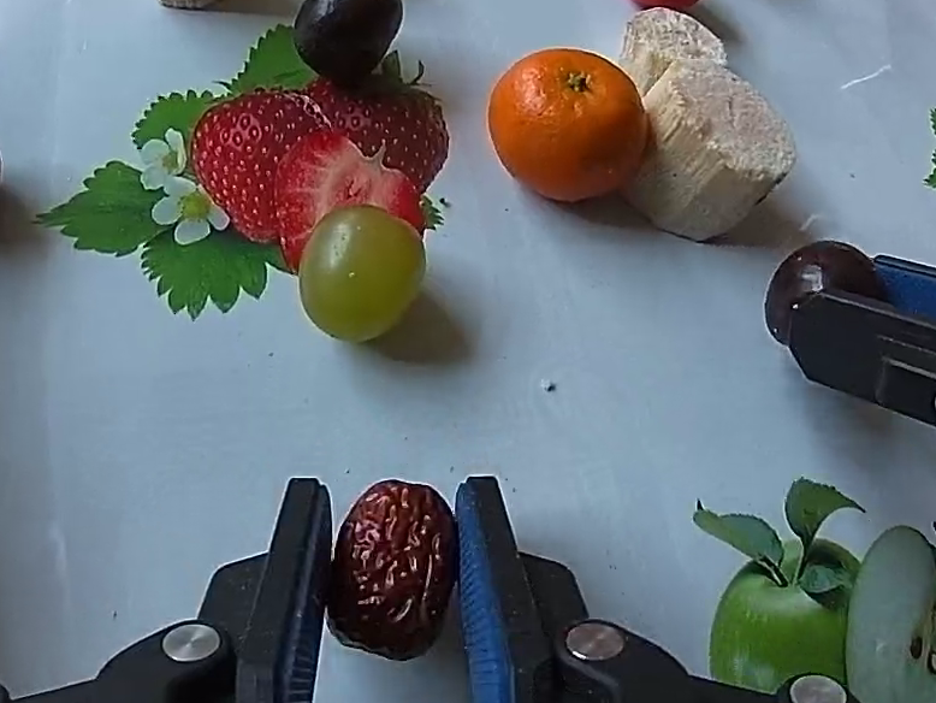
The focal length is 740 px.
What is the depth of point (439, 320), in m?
0.15
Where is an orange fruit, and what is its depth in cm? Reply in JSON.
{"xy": [562, 114], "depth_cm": 15.0}
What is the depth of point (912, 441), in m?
0.15
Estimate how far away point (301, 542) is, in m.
0.10
